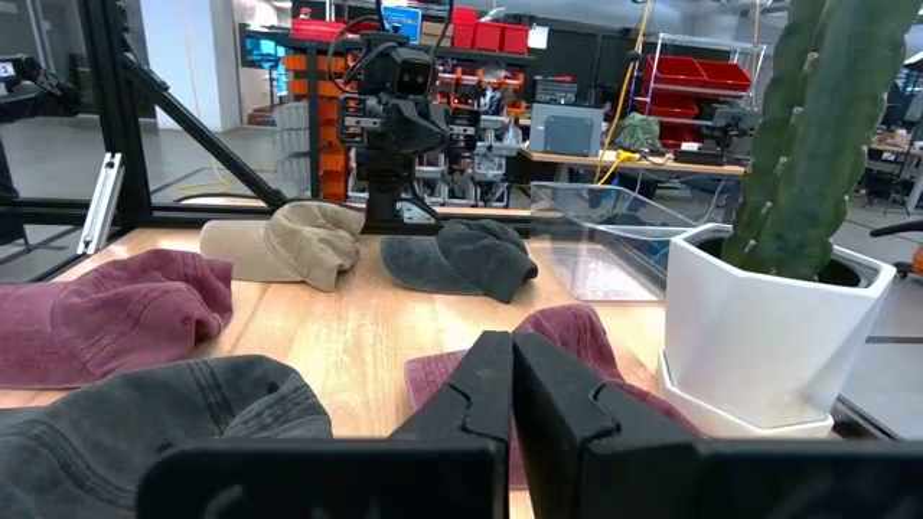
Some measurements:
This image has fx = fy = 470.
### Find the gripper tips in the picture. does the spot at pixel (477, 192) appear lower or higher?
Higher

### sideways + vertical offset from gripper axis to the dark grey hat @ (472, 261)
Left by 0.1 inches / down by 5.3 inches

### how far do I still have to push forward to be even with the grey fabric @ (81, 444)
3.9 inches

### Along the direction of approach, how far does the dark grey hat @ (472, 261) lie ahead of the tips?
16.7 inches

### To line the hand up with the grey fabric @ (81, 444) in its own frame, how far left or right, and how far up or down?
Left by 8.4 inches / down by 4.7 inches

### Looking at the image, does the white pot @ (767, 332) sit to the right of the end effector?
Yes

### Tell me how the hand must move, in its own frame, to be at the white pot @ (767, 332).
Right by 7.2 inches / down by 3.5 inches / forward by 6.7 inches

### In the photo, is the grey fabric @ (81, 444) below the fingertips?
Yes

